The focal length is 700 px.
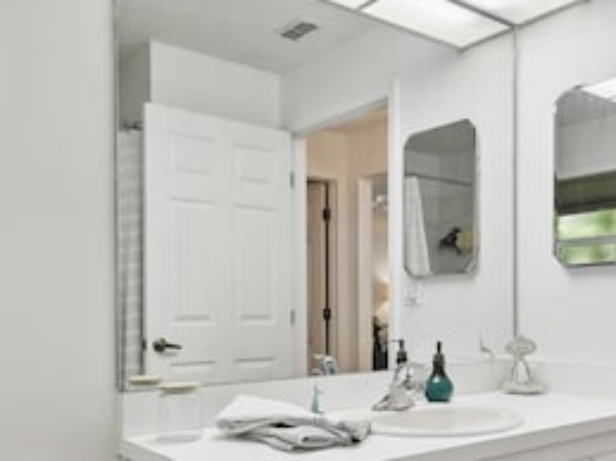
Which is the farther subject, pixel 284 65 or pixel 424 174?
pixel 424 174

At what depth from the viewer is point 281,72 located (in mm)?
2070

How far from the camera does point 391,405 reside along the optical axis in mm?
2038

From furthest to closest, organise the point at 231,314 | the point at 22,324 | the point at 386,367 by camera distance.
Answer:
the point at 386,367
the point at 231,314
the point at 22,324

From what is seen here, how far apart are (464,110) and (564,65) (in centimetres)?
38

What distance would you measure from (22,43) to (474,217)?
163 centimetres

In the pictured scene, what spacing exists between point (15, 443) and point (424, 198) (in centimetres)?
154

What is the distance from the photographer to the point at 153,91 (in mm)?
1835

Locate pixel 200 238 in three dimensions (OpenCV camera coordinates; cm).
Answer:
(-27, 3, 187)

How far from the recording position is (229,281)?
75.0 inches

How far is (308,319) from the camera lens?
2057 millimetres

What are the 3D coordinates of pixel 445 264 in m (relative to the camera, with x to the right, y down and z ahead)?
(0.50, 0.13, 2.50)

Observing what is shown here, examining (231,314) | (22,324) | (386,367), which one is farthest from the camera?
(386,367)

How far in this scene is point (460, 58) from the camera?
2.66 meters

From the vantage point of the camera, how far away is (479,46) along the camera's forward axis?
106 inches

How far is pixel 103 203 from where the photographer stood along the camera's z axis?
1711mm

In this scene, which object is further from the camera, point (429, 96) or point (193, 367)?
point (429, 96)

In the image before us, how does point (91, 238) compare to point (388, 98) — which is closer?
point (91, 238)

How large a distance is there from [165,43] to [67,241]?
57cm

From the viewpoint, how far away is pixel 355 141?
227 cm

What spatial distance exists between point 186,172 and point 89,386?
0.60 metres

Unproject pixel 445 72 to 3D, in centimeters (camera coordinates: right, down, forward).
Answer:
(51, -56, 260)

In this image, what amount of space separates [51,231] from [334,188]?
863 mm
